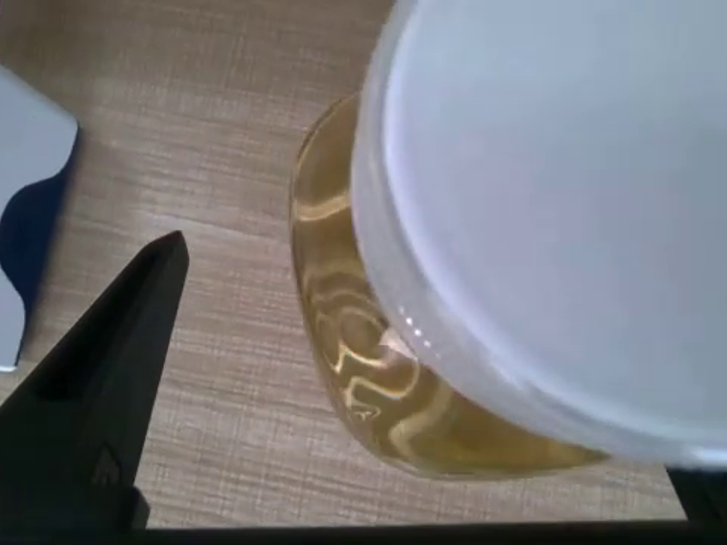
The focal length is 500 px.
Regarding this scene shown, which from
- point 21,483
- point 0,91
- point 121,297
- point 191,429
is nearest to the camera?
point 21,483

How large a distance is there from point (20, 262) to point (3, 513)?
151 millimetres

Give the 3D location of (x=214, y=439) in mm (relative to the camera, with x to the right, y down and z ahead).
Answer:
(-61, 69, 200)

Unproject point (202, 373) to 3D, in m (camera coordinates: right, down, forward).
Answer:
(-0.068, 0.042, 0.204)

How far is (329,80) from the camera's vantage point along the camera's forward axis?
229 mm

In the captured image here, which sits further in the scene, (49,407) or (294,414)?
(294,414)

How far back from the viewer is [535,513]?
199 mm

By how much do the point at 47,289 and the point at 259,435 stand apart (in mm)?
112

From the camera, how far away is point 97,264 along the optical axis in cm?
21.0

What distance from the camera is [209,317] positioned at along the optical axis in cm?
20.8

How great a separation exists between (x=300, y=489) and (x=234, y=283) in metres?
0.089

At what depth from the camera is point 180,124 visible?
22.3cm

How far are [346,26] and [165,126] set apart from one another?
97 millimetres

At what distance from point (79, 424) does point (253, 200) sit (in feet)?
0.516

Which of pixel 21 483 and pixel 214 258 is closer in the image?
pixel 21 483

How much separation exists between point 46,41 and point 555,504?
30.6 centimetres

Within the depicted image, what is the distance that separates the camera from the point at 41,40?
0.227 meters

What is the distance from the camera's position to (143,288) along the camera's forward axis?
0.318 ft

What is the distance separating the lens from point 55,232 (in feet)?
0.692

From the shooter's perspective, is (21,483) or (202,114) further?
(202,114)

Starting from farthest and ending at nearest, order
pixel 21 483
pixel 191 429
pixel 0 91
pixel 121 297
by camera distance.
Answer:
pixel 191 429 > pixel 0 91 > pixel 121 297 > pixel 21 483

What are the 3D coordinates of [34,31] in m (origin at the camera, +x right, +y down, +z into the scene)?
(-0.158, -0.116, 0.228)

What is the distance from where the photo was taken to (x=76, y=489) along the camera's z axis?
6.2cm
